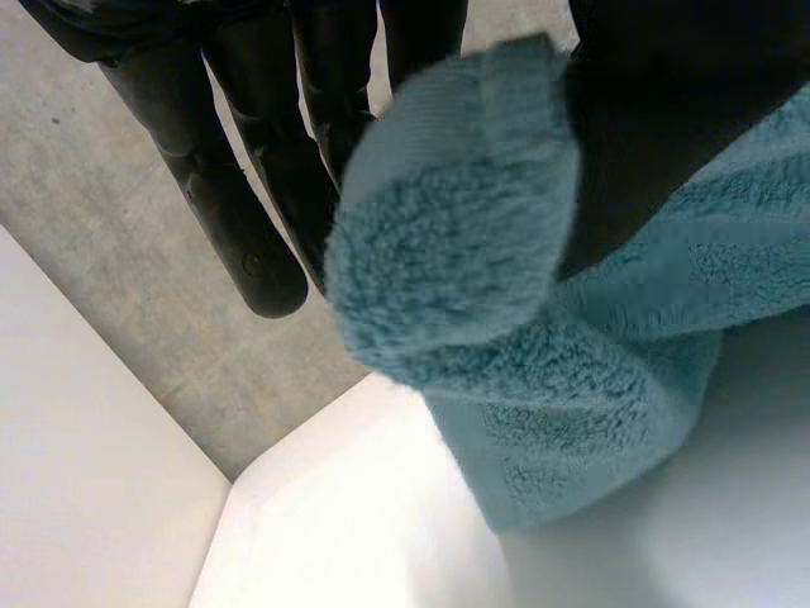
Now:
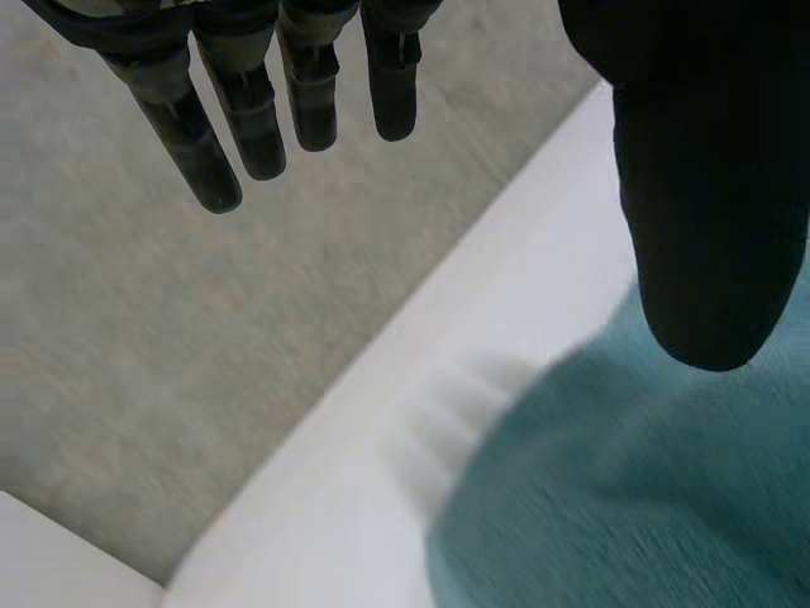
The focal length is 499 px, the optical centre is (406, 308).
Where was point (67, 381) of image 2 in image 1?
[196, 316]
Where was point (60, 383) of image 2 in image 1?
[190, 315]
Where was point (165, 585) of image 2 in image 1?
[233, 482]
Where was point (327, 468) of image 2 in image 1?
[369, 420]
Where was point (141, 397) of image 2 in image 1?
[243, 338]
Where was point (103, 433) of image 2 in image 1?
[211, 359]
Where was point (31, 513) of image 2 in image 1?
[155, 403]
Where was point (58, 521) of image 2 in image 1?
[170, 414]
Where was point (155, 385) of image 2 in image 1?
[254, 332]
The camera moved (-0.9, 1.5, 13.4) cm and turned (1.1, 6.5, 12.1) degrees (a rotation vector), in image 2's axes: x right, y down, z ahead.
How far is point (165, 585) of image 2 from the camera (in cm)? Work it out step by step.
Same point in image 1: (233, 482)
Lens distortion: small
Without the rotation = (233, 482) rotated by (-1.1, -6.5, -12.1) degrees = (210, 541)
Disparity in x = 210 - 165 = 45 px
Pixels from centre = 210 - 406 = -196 px
Depth = (focal length * move right - pixels from centre * move ahead) / disparity = (499 * (-0.9) - (-196) * 13.4) / 45 = (-449.1 - (-2626.4)) / 45 = 2177.3 / 45 = 48.4 cm
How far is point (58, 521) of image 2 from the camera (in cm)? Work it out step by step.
Same point in image 1: (170, 414)
Lens distortion: small
Without the rotation = (170, 414) rotated by (-1.1, -6.5, -12.1) degrees = (127, 487)
Disparity in x = 127 - 58 = 69 px
Pixels from centre = 127 - 406 = -279 px
Depth = (focal length * move right - pixels from centre * move ahead) / disparity = (499 * (-0.9) - (-279) * 13.4) / 69 = (-449.1 - (-3738.6)) / 69 = 3289.5 / 69 = 47.7 cm
